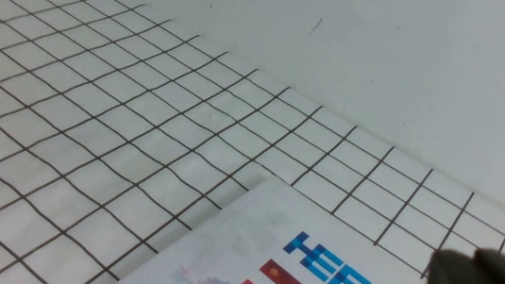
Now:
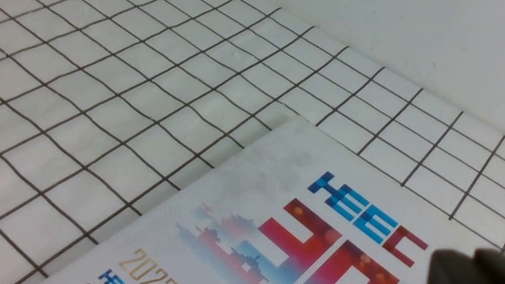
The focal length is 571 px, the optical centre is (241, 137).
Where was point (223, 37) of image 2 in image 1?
[201, 98]
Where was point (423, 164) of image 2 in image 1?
[395, 222]
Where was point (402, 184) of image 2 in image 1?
[375, 242]
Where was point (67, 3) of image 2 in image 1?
[50, 67]
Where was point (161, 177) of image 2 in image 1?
[139, 240]
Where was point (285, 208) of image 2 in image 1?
[261, 269]
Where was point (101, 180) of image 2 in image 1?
[79, 245]
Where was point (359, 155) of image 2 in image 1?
[333, 214]
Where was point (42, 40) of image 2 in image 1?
[24, 104]
